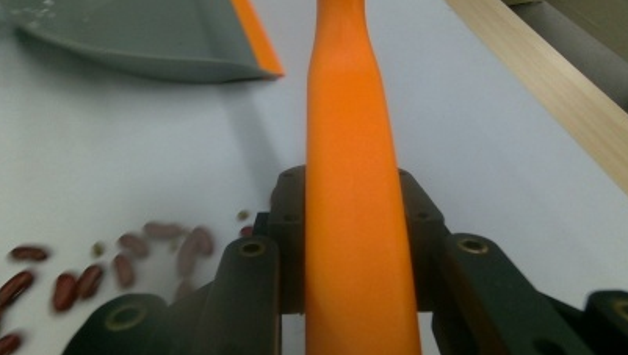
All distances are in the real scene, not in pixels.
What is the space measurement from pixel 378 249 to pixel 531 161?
0.611ft

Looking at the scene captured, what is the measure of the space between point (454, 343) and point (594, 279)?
157mm

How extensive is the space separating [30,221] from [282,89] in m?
0.15

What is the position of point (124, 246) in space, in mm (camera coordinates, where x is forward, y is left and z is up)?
(153, 86, -31)

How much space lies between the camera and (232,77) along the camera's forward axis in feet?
0.70

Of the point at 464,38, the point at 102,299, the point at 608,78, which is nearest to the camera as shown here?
the point at 102,299

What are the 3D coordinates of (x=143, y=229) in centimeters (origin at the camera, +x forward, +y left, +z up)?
(15.9, 8.0, -2.4)

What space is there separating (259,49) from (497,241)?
0.618 feet

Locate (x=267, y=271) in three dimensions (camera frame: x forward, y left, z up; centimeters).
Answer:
(6.5, 0.9, -1.8)

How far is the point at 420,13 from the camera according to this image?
11.43 inches

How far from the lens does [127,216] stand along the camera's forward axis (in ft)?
0.53

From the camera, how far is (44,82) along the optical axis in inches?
7.92

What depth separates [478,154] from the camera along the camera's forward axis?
0.21 metres

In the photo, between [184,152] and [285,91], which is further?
[285,91]

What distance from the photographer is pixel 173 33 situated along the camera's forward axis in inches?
9.29

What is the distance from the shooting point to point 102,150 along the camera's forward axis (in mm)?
180

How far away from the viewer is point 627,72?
51.41 inches

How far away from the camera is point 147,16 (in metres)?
0.24

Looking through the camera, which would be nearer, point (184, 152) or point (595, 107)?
point (184, 152)

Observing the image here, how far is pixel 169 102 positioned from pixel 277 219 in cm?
15.7

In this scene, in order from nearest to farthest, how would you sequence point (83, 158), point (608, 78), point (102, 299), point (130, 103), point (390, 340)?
point (390, 340) < point (102, 299) < point (83, 158) < point (130, 103) < point (608, 78)

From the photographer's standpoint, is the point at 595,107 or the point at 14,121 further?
the point at 595,107

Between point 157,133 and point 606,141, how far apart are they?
315 millimetres
